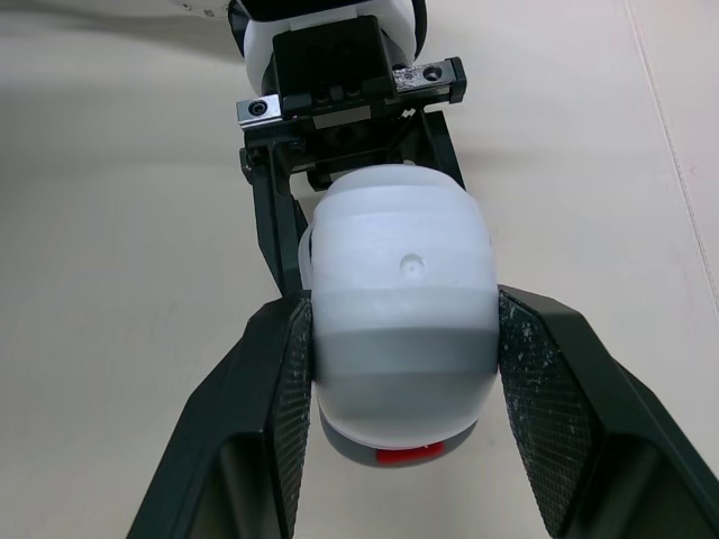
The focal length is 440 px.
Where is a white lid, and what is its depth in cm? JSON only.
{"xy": [398, 257], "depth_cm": 8.8}
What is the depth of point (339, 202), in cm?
10.3
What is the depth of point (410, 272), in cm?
8.7
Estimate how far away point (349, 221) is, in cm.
9.6
